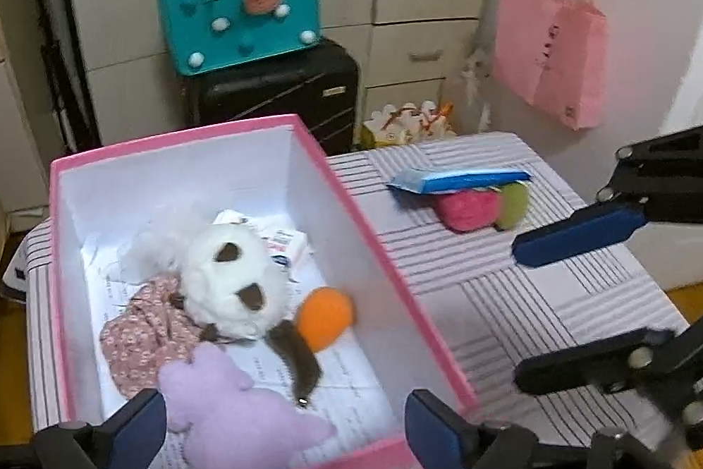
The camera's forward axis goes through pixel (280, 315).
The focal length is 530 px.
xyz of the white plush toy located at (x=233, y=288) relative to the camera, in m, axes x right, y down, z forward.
(-0.032, 0.008, 0.359)
